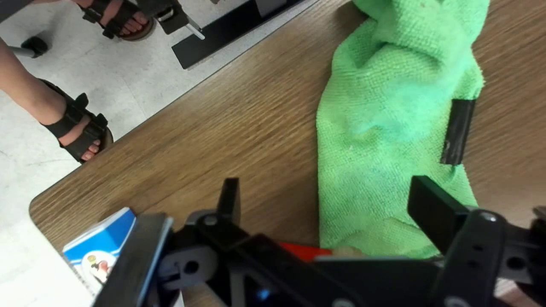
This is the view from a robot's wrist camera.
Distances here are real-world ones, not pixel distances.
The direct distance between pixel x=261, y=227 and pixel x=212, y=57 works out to 79 centimetres.
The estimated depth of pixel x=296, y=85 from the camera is 24 centimetres.
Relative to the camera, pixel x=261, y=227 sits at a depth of 27 centimetres.
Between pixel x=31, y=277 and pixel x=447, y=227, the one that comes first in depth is pixel x=447, y=227.
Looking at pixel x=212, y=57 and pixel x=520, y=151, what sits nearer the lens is pixel x=520, y=151.
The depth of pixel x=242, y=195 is 26 centimetres.
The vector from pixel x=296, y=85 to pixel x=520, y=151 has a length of 18 centimetres.
